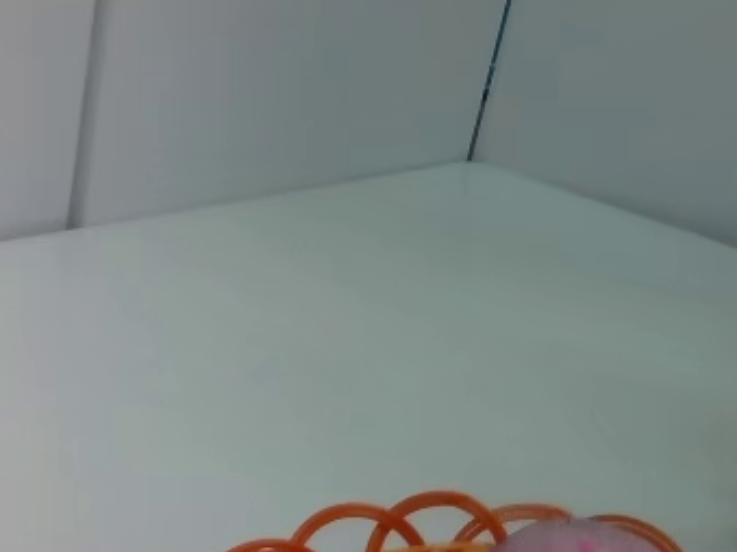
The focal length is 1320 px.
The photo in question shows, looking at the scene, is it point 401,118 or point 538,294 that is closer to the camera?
point 538,294

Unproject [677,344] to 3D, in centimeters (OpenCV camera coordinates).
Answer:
(14.9, 3.3, 63.4)

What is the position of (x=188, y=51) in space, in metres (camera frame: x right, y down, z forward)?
(-0.083, -0.103, 0.622)

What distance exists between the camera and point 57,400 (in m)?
0.44

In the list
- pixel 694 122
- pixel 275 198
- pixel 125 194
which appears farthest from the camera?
pixel 694 122

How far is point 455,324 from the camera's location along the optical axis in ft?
1.95

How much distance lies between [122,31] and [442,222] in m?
0.23

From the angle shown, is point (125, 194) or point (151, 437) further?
point (125, 194)

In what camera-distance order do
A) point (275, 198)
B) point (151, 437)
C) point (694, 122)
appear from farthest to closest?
point (694, 122) > point (275, 198) > point (151, 437)

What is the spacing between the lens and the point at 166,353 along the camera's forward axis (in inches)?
19.67

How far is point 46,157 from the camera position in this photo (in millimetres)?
573

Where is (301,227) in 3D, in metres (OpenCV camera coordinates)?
(-0.035, -0.025, 0.685)

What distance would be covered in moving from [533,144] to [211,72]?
304mm

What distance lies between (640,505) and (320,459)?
11.5cm

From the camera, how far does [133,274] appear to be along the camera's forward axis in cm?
57.0

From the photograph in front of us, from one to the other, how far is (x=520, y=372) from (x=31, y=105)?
0.755 feet

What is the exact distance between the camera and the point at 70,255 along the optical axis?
0.58m

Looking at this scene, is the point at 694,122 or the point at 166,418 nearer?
the point at 166,418

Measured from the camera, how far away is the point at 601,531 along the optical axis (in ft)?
1.00

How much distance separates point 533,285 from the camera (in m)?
0.68

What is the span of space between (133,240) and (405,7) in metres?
0.24

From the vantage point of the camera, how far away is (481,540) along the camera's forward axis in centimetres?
37.4

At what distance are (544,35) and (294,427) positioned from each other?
476 mm
